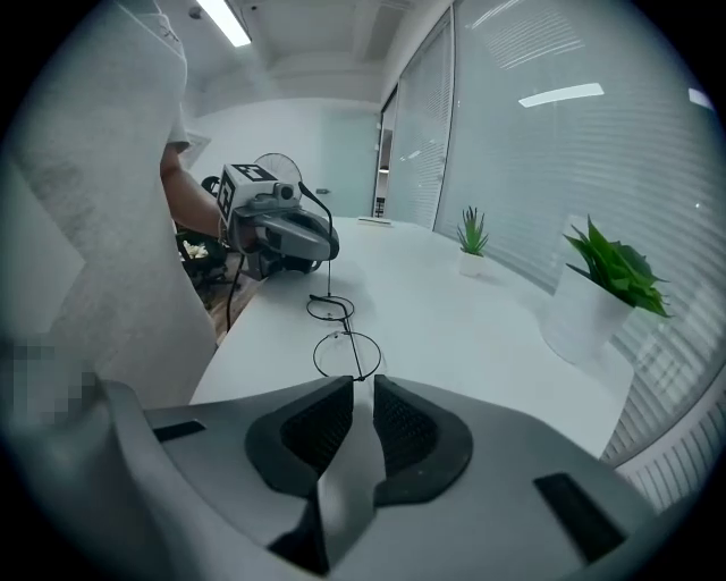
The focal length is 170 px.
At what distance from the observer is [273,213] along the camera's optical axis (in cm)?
19.3

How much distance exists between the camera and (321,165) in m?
2.169

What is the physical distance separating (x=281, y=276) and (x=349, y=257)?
0.481 ft

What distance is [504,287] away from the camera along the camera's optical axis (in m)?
0.290

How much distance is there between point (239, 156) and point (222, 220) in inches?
126.35

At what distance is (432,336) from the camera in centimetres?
16.8

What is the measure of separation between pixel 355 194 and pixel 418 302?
2716mm

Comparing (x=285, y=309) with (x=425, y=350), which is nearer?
(x=425, y=350)

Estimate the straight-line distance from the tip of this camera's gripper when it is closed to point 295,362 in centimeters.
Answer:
5.5

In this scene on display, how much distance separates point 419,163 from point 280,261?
116.7cm

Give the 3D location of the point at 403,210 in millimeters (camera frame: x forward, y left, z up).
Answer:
(1259, -303, 652)

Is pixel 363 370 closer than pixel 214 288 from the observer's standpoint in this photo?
Yes

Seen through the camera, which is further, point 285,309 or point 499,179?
point 499,179

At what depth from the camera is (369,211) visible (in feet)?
8.544

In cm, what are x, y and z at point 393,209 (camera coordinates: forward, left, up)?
(150.0, -26.4, 78.5)

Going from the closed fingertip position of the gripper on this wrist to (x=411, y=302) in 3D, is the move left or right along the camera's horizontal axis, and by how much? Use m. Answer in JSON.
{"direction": "right", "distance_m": 0.068}

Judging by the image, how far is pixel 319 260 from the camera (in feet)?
0.603

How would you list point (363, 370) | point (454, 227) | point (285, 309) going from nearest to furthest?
point (363, 370)
point (285, 309)
point (454, 227)

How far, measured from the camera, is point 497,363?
13.5 centimetres

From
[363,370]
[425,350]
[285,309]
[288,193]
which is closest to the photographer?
[363,370]

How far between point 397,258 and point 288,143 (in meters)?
2.918

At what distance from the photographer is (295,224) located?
189 mm

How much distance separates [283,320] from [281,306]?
1.03 inches

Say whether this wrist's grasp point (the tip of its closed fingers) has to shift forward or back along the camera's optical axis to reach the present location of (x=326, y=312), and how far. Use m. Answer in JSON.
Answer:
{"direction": "forward", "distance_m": 0.082}

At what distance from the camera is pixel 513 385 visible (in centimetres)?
11.3

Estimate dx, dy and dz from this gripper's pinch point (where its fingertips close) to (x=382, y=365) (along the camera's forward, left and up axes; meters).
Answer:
(0.028, -0.022, -0.007)

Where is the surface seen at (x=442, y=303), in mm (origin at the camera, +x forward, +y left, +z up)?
(223, -107, -14)
